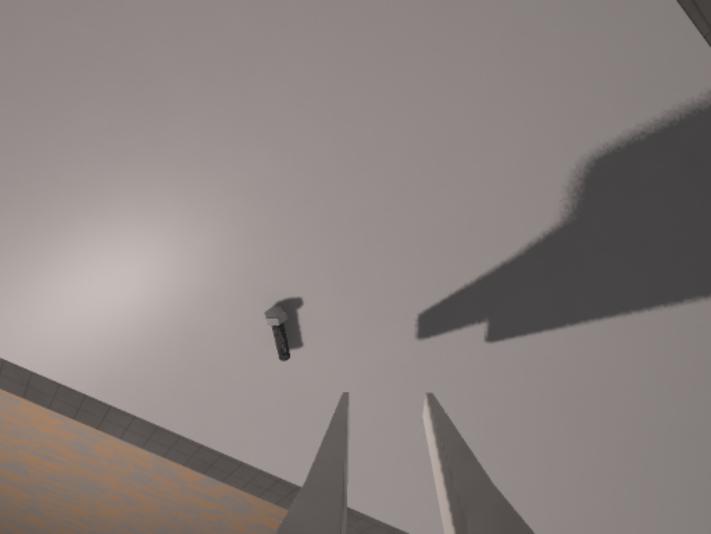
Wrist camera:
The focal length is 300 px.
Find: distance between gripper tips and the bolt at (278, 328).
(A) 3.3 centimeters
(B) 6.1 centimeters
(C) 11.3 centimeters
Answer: B
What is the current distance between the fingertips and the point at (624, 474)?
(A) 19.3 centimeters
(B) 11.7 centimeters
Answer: A
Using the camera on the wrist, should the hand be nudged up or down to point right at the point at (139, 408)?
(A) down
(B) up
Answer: A
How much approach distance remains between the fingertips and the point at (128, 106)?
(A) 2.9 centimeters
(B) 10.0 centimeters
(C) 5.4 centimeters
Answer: A
